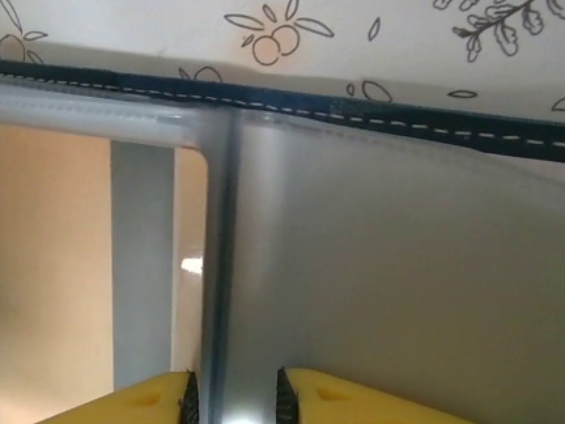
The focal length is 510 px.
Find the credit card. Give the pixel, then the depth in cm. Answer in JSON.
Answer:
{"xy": [39, 265], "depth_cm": 10.9}

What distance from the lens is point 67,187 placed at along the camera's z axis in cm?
10.1

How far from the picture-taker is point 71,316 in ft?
0.360

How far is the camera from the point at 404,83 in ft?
0.265

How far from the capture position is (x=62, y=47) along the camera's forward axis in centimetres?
10.4

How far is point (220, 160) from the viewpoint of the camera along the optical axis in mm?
91

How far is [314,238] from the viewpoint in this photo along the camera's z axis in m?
0.089

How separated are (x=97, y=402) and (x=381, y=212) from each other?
5.3 centimetres

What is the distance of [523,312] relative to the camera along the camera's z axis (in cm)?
7.9

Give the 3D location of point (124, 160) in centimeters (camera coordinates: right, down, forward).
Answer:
(-3.0, -1.0, 9.5)

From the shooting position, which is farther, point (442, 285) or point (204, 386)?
point (204, 386)

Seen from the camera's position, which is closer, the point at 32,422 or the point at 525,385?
the point at 525,385

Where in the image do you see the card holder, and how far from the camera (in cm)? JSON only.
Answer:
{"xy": [438, 127], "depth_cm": 7.9}

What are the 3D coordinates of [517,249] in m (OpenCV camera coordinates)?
(0.034, 0.005, 0.077)

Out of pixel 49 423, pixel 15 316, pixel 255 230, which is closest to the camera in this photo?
pixel 49 423

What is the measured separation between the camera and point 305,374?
87 millimetres

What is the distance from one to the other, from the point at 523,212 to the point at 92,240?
0.079 meters

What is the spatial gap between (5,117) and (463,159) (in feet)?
0.291

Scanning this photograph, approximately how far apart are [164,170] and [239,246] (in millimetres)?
20
